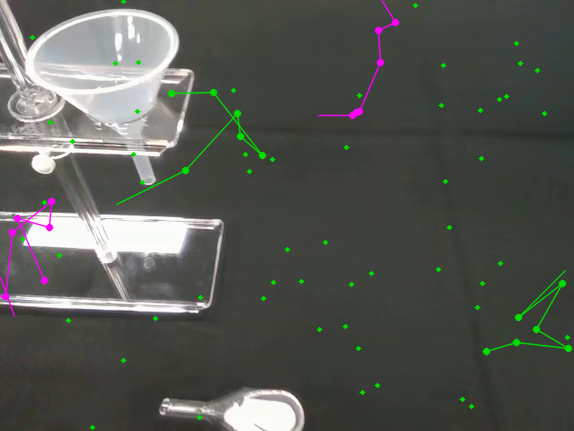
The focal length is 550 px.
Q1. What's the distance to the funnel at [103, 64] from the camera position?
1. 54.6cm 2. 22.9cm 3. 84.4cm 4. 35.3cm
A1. 4

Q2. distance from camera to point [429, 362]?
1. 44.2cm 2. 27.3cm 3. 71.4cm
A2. 1

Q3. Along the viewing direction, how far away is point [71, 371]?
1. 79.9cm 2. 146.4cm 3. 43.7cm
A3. 3

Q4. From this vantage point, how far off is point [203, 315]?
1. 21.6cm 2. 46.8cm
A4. 2

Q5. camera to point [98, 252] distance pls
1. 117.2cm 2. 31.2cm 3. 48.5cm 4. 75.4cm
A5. 3

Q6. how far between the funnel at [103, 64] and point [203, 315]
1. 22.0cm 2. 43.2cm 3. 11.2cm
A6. 1

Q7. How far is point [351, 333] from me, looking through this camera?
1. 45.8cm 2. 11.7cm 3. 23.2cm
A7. 1

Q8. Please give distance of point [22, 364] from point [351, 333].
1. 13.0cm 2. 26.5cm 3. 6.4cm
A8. 2

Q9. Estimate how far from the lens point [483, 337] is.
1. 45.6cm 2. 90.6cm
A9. 1

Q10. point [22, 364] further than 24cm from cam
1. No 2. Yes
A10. 2

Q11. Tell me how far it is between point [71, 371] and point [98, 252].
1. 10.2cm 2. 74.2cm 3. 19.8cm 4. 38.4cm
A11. 1

